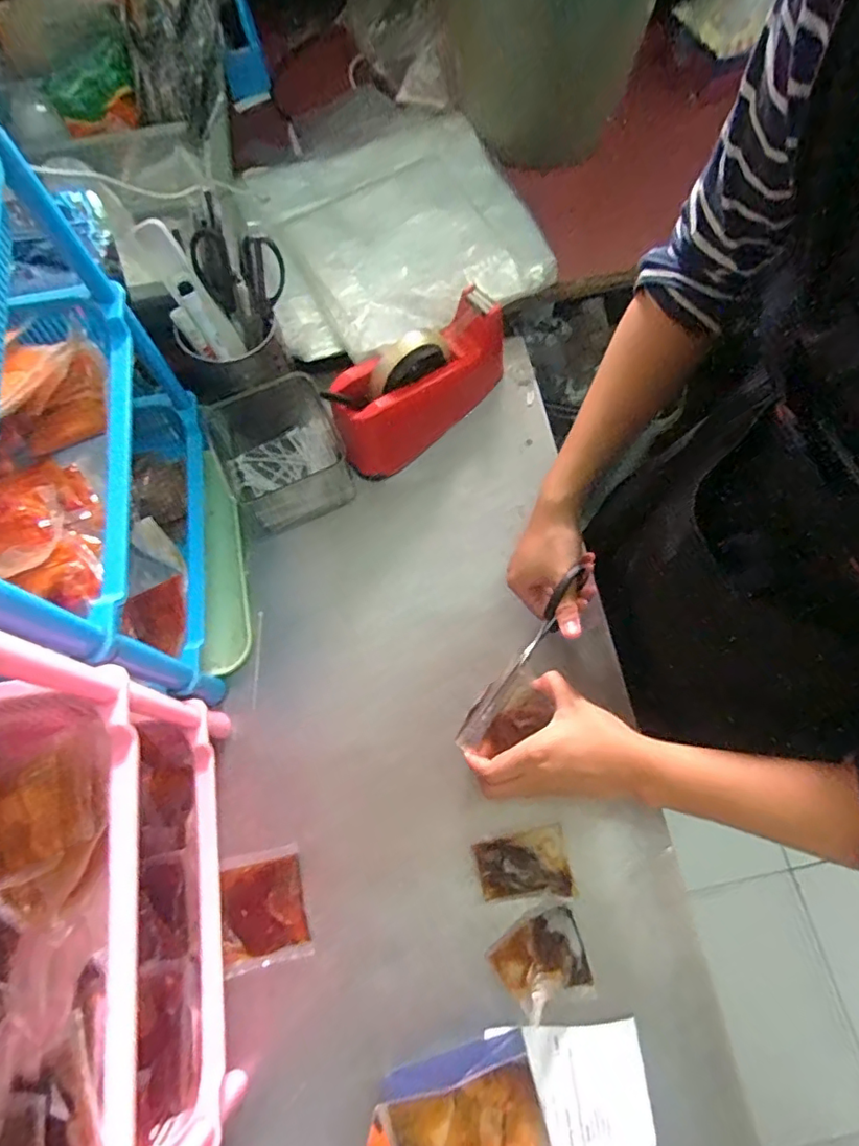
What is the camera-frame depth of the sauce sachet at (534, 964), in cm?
45.4
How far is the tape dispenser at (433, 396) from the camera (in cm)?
60.3
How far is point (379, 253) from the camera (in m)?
0.659
